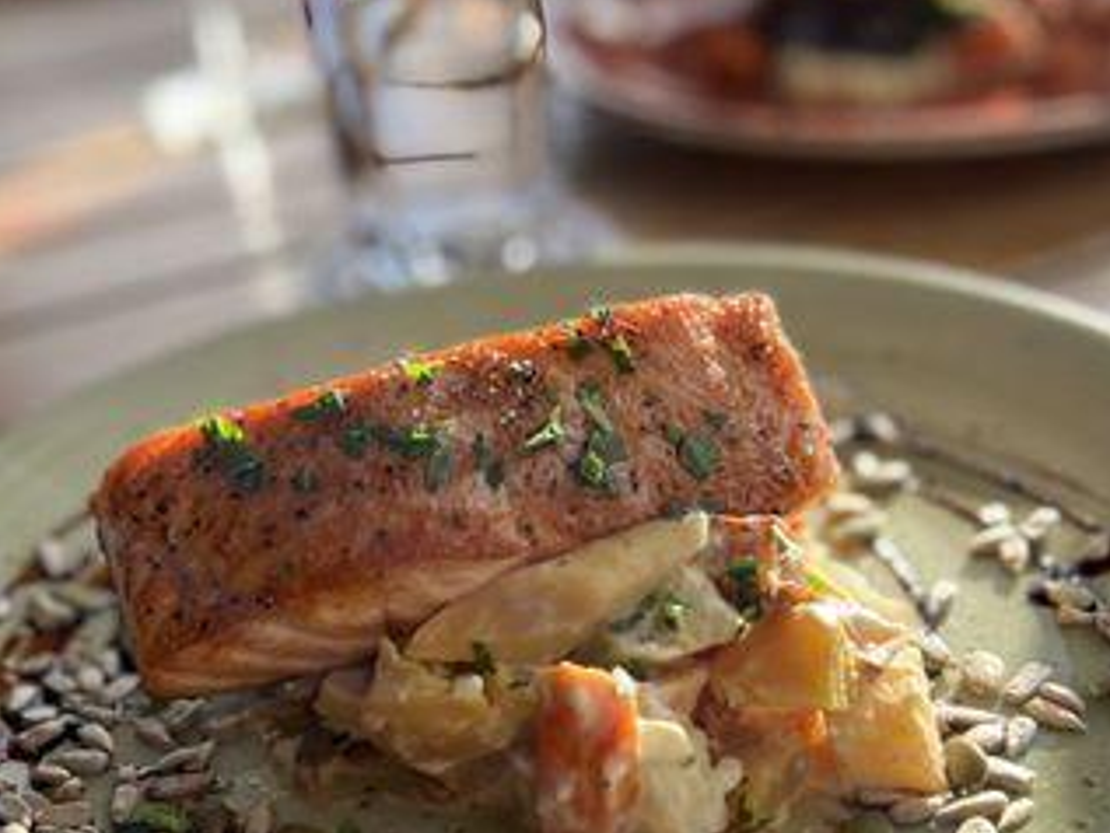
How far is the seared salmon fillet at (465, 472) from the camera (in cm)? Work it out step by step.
Edge pixels: (113, 589), (812, 383)
Physical size ≈ 13.0 cm
Apparent size = √((812 - 113)² + (589 - 383)²) = 729 px
Focal length ≈ 1610 px
Depth = focal length × physical size / apparent size = 1610 × 13.0 / 729 = 28.7 cm
